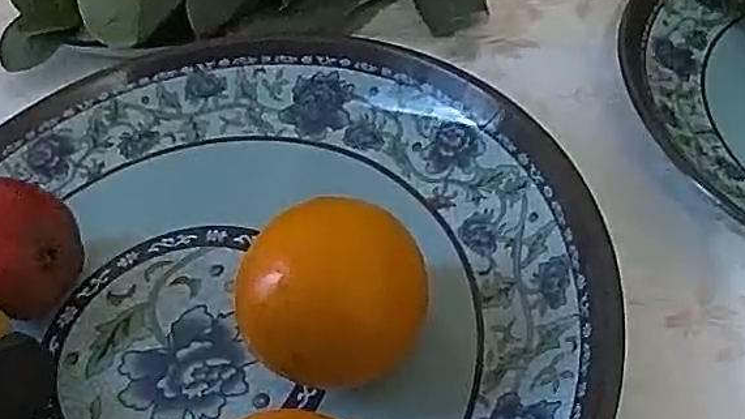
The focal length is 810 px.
> If the orange near (332, 289) were packed so it is in the same image column as the red apple, would that mean pushing it left?
yes
> If the large blue patterned plate near (518, 189) were knocked straight sideways toward the closer of the photo's left and right edges, which edge would it head for, right or left?
right
> Poking the red apple so it moves toward the image's vertical centre line: right or left side?
left
> To slide the small blue plate near (741, 108) toward the centre of the photo, which side of it should I push, right or left?
right
> Does the large blue patterned plate near (518, 189) appear somewhere other than left of the photo's centre?
yes
